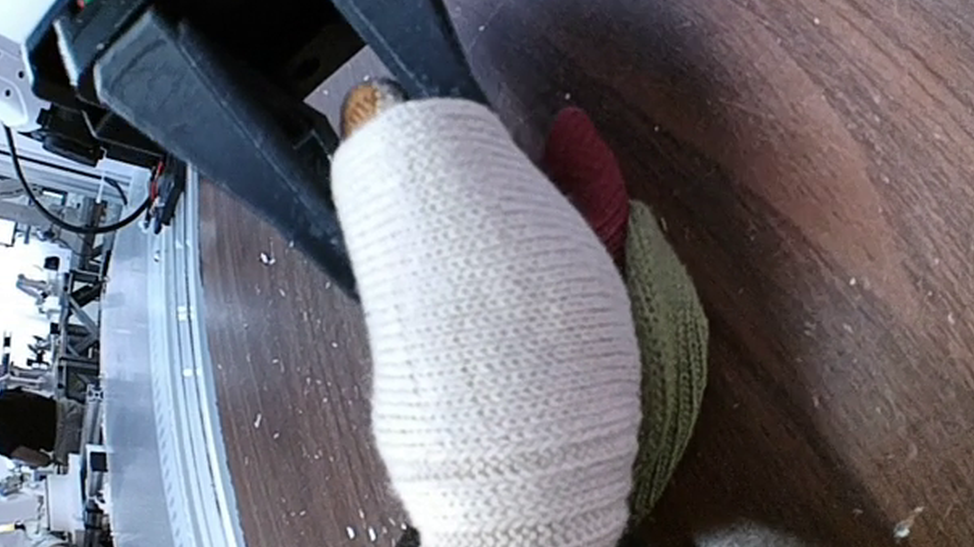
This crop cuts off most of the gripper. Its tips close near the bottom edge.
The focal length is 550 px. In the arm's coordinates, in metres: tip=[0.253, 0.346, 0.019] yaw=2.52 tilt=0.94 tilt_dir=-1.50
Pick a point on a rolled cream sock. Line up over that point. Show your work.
Rolled cream sock: at (491, 392)
Spot straight below the gripper: (574, 503)
Offset right in the picture ≈ 0.022 m (as if seen from straight overhead; perspective puts the point's pixel left of the landing spot)
Offset up in the picture ≈ 0.026 m
Picture right, in the arm's axes = (cos(yaw), sin(yaw)) = (cos(2.52), sin(2.52)) = (-0.813, 0.582)
Picture up, in the arm's axes = (-sin(yaw), cos(yaw)) = (-0.582, -0.813)
Move = offset right × picture right + offset up × picture up = 0.022 × (-0.813, 0.582) + 0.026 × (-0.582, -0.813) = (-0.033, -0.008) m
Goal = tip + move = (0.253, 0.346) + (-0.033, -0.008) = (0.220, 0.338) m
Length of the move = √((-0.033)² + (-0.008)²) = 0.034 m
Already lined up (within 0.02 m)? 0.034 ≥ 0.02, so no
